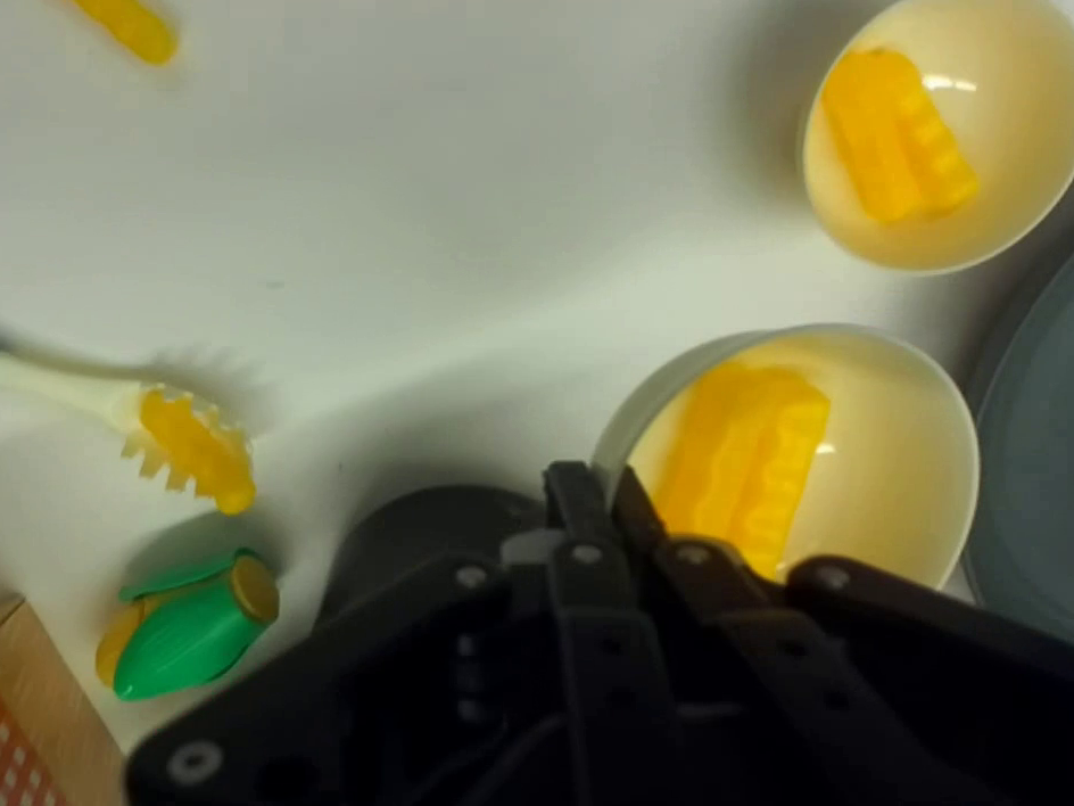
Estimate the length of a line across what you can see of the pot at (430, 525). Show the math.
True size ≈ 7.7 cm
Edge pixels: (331, 571), (529, 497)
Apparent size = √((529 − 331)² + (571 − 497)²) = 211 px
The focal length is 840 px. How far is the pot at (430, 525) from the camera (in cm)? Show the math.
Depth = focal length × true size / apparent size = 840 × 7.7 / 211 = 30.7 cm
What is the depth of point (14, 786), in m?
0.278
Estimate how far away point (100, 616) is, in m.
0.344
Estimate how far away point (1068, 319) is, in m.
0.287
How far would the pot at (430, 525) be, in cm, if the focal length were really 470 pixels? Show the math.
Depth = focal length × true size / apparent size = 470 × 7.7 / 211 = 17.2 cm
